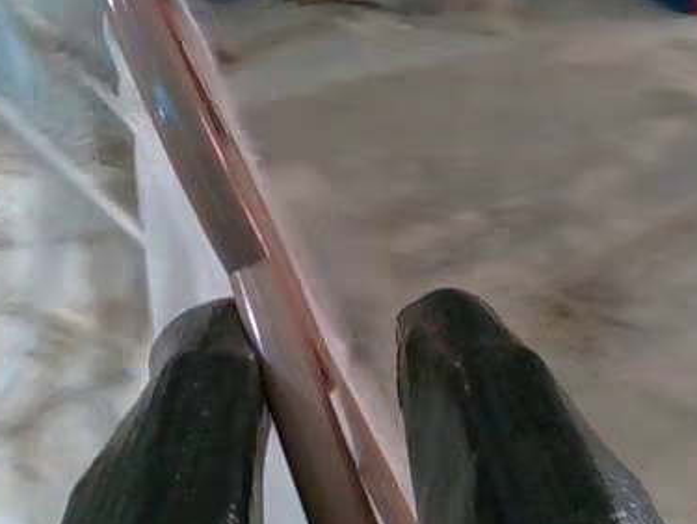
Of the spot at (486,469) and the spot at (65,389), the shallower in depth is the spot at (486,469).
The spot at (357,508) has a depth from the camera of 78 mm.
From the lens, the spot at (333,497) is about 78 mm away.
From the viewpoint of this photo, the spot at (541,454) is 64 mm away.
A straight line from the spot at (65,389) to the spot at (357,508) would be 1087 mm long.
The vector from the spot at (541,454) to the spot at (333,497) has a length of 24 mm.
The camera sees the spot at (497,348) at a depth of 77 mm.
